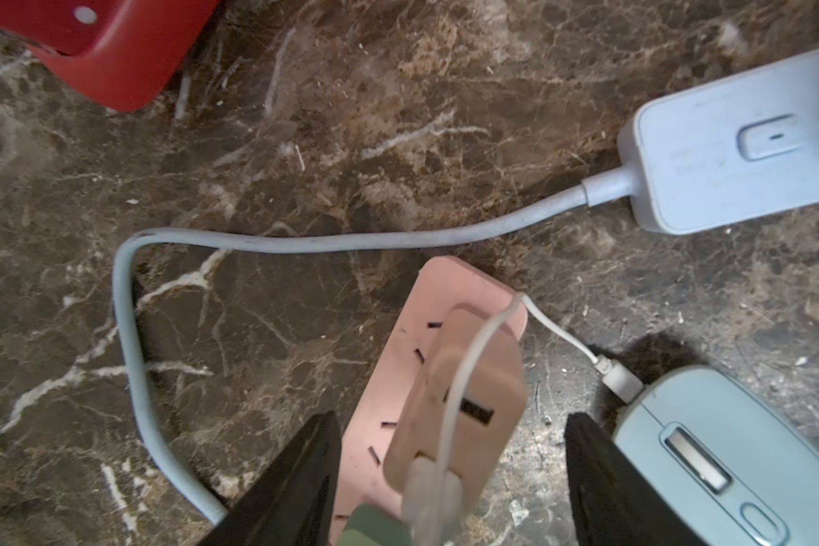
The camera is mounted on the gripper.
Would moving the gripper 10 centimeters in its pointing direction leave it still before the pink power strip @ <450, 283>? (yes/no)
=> no
